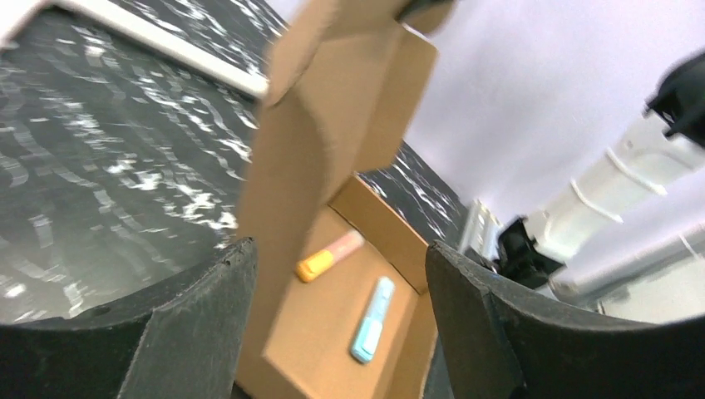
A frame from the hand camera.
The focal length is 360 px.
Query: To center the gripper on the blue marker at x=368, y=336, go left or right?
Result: right
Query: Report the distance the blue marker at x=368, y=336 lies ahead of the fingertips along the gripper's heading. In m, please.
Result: 0.052 metres
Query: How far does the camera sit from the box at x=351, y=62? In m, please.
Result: 0.265 metres
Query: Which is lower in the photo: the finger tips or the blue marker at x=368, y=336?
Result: the blue marker at x=368, y=336
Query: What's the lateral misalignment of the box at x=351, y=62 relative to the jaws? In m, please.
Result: 0.006 metres right
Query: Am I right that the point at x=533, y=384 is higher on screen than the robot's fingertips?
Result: no
